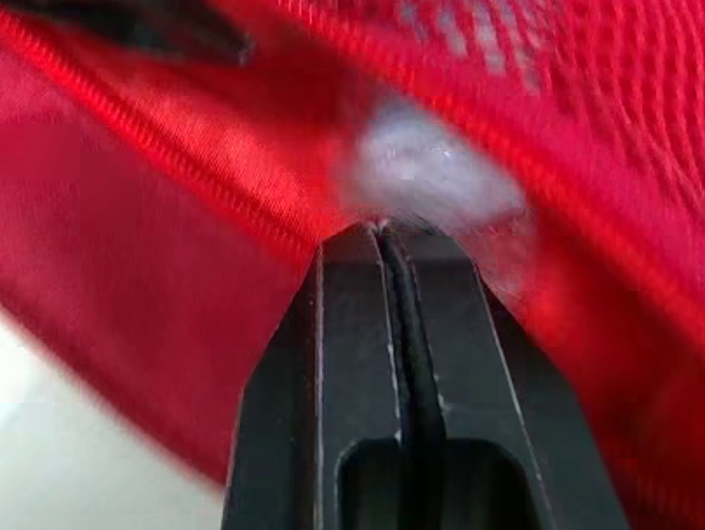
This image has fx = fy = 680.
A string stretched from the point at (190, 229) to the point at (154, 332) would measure 17 mm.
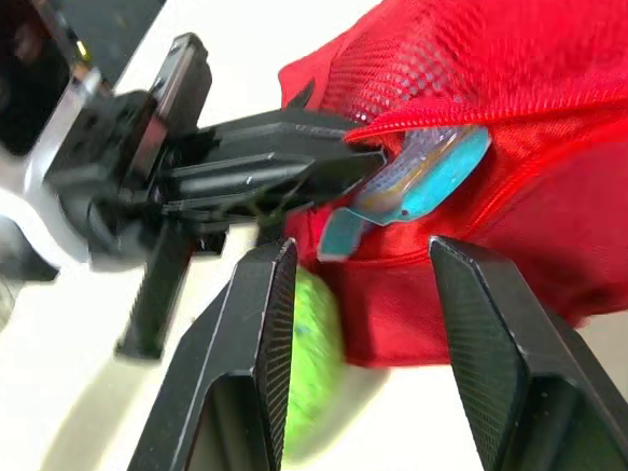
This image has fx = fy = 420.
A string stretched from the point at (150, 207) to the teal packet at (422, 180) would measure 83 mm.
